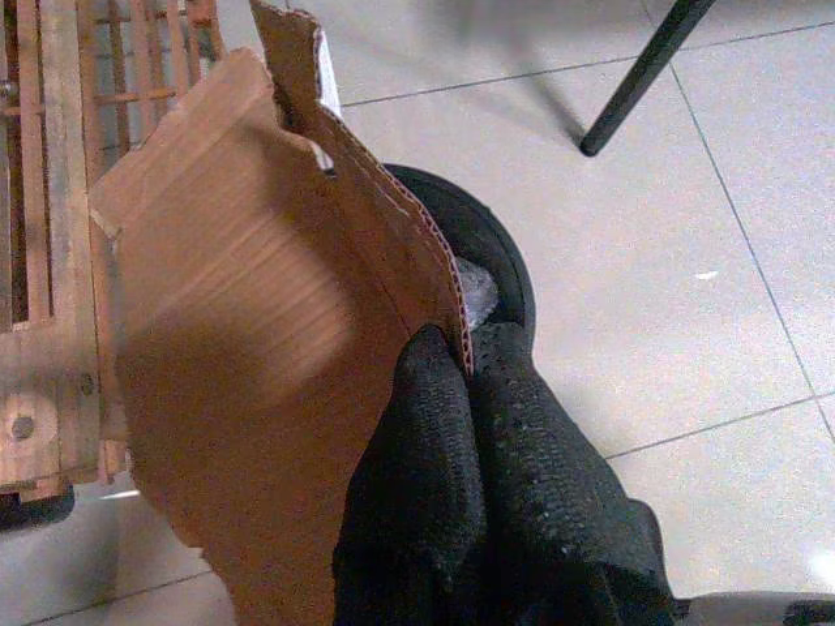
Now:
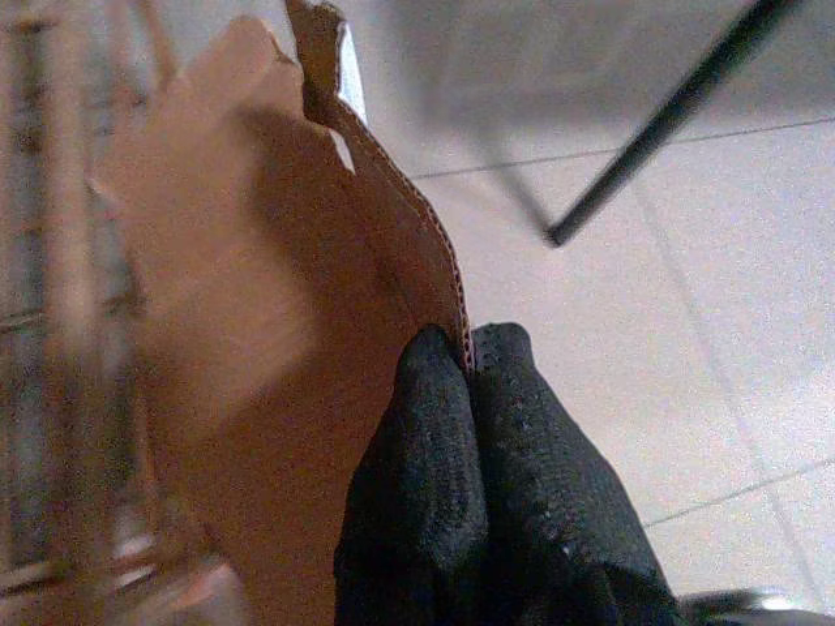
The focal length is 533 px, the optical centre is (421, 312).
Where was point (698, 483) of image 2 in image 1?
[742, 393]
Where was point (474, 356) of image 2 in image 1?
on the gripper
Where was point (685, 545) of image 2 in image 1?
[727, 456]
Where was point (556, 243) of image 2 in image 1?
[587, 153]
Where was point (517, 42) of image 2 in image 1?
out of view
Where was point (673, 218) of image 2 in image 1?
[715, 123]
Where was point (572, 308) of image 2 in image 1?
[605, 218]
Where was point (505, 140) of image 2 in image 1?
[531, 47]
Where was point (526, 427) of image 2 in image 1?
on the gripper
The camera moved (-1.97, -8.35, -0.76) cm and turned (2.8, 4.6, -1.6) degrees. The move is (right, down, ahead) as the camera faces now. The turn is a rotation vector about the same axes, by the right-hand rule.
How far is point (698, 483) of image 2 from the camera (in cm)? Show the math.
In image 1: (742, 393)
Lens distortion: small
With the camera's turn undone = (742, 393) rotated by (-2.8, -4.6, 1.6) degrees = (686, 424)
Shift in y = 424 - 483 = -59 px
Pixels from centre = 424 - 312 = 112 px
Depth = (focal length · move down - pixels from centre · move ahead) / shift = (533 · (-8.35) - 112 · (-0.76)) / (-59) = (-4450.55 - (-85.12)) / (-59) = -4365.43 / (-59) = 74.0 cm
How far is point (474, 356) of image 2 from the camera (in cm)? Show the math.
In image 1: it moves with the camera, so can't triangulate
Estimated depth ≈ 8.0 cm
